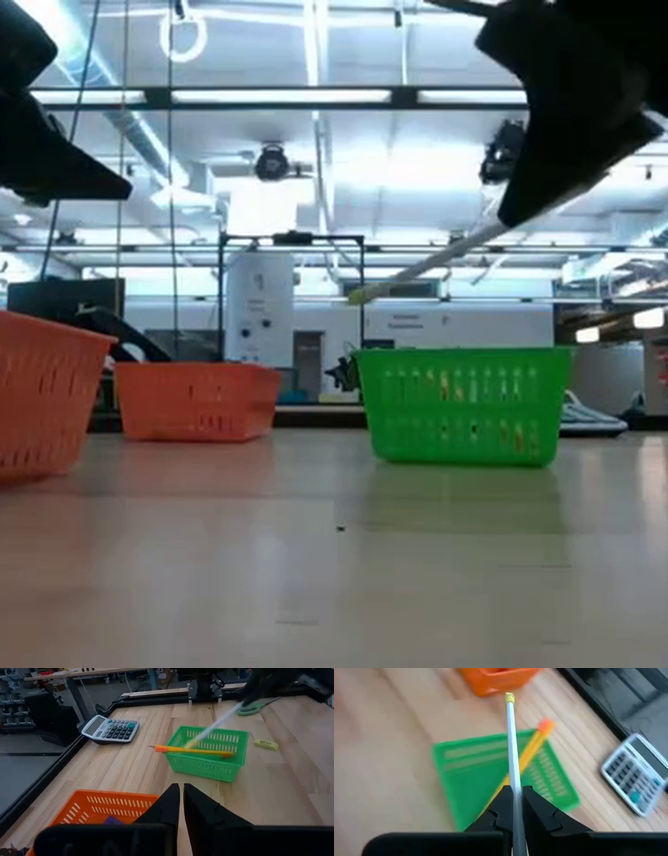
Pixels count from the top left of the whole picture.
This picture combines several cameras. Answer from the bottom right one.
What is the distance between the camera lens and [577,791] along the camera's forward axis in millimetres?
309

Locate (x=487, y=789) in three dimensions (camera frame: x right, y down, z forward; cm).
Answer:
(-1.8, 3.6, 24.4)

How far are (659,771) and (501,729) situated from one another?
0.349m

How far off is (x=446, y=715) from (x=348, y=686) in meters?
0.124

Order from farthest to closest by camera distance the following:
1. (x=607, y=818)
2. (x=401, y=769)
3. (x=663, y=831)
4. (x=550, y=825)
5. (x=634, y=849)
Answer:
1. (x=663, y=831)
2. (x=607, y=818)
3. (x=401, y=769)
4. (x=550, y=825)
5. (x=634, y=849)

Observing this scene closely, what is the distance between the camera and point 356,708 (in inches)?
8.87

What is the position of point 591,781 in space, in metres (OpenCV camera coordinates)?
(0.166, 0.036, 0.334)

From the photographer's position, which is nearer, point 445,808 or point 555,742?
point 445,808

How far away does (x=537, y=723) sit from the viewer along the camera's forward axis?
1.132 ft

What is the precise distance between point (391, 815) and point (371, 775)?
5.1 centimetres

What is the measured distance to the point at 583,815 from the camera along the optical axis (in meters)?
0.292

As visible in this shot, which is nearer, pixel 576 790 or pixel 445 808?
pixel 445 808

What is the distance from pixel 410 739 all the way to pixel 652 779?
17.77 inches

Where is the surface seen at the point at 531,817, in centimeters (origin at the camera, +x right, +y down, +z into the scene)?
(1.3, 2.4, 8.1)

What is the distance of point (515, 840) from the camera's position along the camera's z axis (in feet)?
0.266

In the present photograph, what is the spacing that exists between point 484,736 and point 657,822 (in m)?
0.382

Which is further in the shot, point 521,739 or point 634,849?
point 521,739

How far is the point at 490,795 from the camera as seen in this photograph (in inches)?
9.50

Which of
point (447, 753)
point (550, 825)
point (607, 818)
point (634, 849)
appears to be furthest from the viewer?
point (607, 818)

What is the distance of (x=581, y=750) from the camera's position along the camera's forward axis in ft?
1.187

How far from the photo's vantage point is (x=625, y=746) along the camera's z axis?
0.384 meters

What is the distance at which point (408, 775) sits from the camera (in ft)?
0.704

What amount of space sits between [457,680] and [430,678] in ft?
0.142
